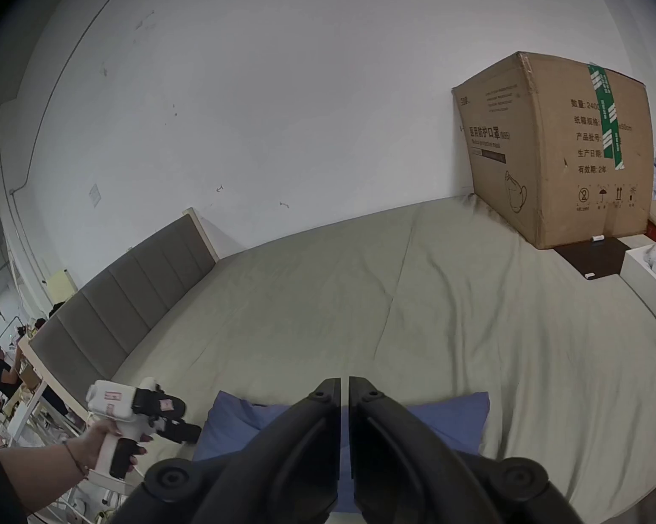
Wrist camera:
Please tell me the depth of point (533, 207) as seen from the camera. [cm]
About 46.3cm.
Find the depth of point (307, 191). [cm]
About 116.7cm.
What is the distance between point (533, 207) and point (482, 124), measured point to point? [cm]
About 38.2cm.
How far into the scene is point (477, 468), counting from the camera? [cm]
About 4.1cm.
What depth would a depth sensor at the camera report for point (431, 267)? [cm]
About 56.8cm.
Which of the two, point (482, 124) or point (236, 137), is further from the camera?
Point (236, 137).
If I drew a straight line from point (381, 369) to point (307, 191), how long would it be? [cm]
About 98.0cm.
